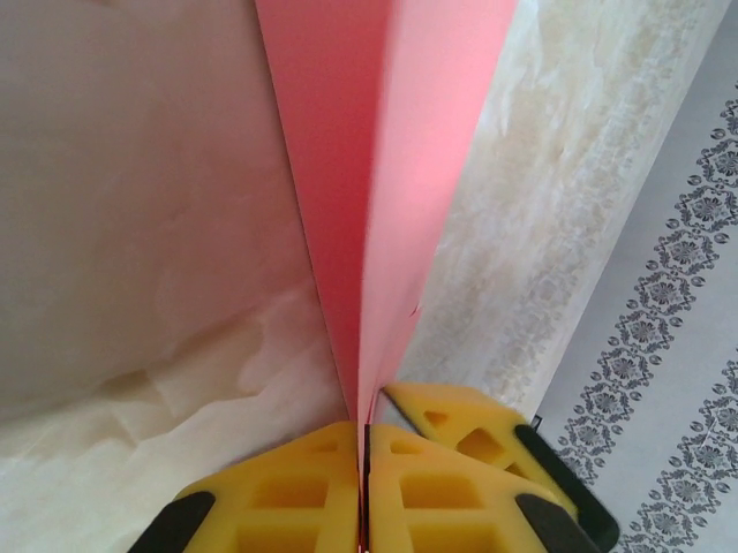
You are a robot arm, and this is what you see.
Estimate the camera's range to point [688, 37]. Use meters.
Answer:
Roughly 0.387 m from the viewpoint.
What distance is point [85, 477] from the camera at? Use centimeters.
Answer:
9.3 cm.
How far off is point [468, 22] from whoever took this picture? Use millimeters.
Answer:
About 125 mm from the camera.
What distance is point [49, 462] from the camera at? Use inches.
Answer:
I'd say 3.3 in.
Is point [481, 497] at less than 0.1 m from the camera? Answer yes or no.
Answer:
Yes
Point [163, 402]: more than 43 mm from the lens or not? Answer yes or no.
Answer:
Yes
